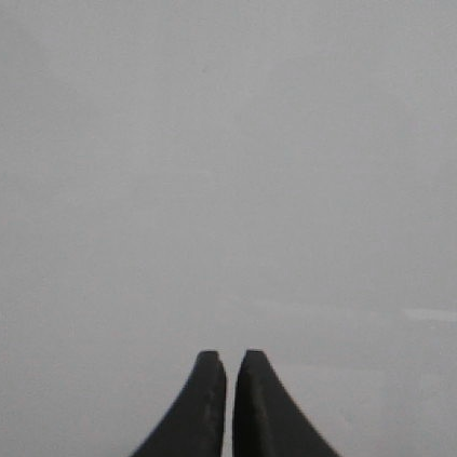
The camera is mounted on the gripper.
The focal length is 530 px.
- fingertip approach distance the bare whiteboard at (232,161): 15.0 centimetres
